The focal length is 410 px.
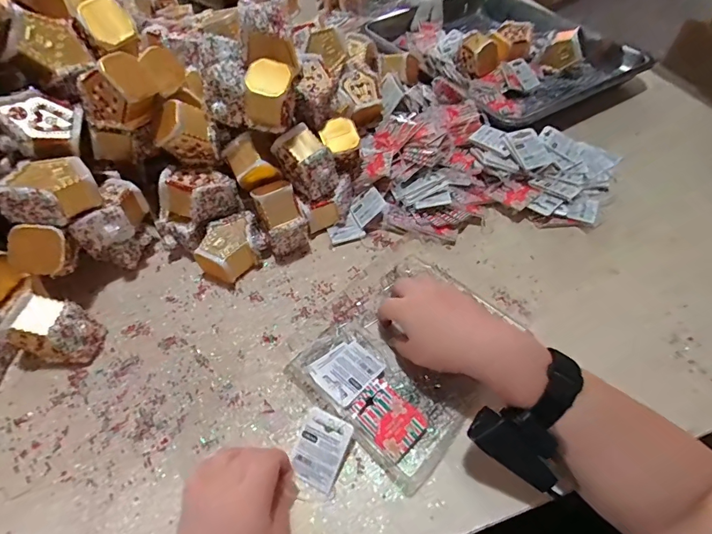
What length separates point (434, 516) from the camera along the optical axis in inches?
13.25

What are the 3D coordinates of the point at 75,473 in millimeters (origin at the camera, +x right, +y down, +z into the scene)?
(-252, 185, 367)

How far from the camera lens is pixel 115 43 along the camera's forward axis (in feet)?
1.412

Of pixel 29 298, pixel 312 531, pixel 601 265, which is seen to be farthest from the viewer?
pixel 601 265

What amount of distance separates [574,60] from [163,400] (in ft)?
2.637

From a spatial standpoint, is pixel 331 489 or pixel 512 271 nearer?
pixel 331 489

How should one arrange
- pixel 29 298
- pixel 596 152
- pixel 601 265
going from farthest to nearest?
pixel 596 152 > pixel 601 265 > pixel 29 298

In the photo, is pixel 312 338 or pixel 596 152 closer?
pixel 312 338

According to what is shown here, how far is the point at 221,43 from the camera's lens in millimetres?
491

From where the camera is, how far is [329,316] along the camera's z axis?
458 mm

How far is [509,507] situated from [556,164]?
41.6 cm

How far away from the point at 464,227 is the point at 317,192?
19.3cm

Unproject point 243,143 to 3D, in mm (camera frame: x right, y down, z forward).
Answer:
(-135, -148, 490)

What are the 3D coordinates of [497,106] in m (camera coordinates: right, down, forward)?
(0.228, -0.258, 0.658)

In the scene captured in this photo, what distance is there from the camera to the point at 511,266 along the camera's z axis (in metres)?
0.493

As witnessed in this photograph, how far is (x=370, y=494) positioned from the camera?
1.146 ft

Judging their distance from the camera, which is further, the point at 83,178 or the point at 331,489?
the point at 83,178

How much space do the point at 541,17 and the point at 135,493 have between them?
999mm

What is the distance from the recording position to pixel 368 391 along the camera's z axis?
388 millimetres

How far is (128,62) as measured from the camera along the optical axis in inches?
16.93

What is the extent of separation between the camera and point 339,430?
364 mm

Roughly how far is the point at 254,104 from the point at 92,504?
40.6 cm

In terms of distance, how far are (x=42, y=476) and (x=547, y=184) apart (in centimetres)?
62.9
